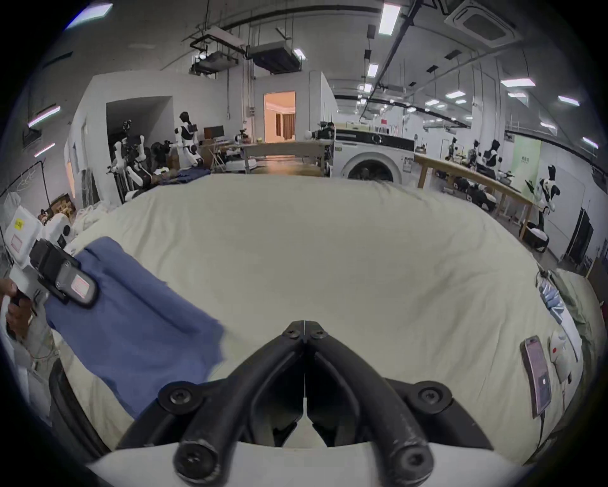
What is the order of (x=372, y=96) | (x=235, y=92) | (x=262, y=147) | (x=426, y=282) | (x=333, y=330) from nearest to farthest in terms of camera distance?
1. (x=333, y=330)
2. (x=426, y=282)
3. (x=262, y=147)
4. (x=235, y=92)
5. (x=372, y=96)

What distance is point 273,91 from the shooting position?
4.66m

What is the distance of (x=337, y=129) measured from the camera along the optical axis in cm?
108.8

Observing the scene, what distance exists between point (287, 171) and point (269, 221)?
1.44 meters

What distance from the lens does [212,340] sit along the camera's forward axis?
0.608 feet

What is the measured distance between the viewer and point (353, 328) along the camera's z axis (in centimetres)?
20.9

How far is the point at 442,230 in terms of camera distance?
0.42 metres

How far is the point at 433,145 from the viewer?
5445 millimetres

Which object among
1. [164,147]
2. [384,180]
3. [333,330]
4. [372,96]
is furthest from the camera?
[372,96]

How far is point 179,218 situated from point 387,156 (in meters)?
1.28

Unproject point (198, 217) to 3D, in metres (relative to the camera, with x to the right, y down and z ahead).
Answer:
(-0.316, -0.080, 0.478)

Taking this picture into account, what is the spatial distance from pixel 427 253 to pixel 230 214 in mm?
517

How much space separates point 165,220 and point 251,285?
1.388 feet

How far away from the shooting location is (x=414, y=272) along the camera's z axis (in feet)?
0.95

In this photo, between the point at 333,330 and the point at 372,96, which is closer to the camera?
the point at 333,330

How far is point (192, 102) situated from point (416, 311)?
242.78 inches

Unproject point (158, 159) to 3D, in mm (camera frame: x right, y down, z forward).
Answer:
(-3531, -2042, 3109)

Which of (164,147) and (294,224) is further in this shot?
(164,147)

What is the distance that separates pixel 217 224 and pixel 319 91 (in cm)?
641.3

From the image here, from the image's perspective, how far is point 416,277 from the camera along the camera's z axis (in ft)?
0.91

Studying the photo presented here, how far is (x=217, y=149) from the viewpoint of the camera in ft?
12.84

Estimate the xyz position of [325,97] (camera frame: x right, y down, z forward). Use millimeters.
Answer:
(772, -5230, 5052)

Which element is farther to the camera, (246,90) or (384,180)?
(246,90)
